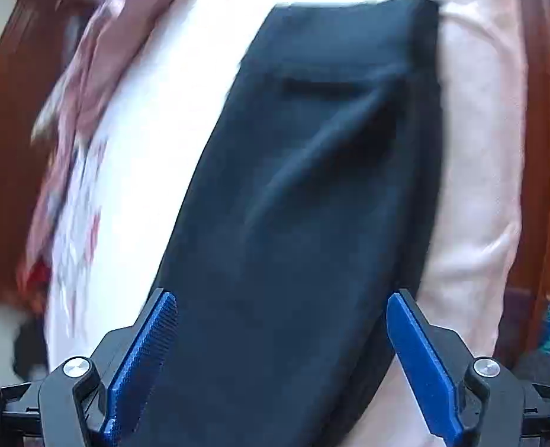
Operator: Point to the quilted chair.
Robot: No quilted chair visible
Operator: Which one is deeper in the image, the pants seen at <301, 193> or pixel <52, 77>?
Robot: Pixel <52, 77>
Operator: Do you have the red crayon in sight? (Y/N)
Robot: N
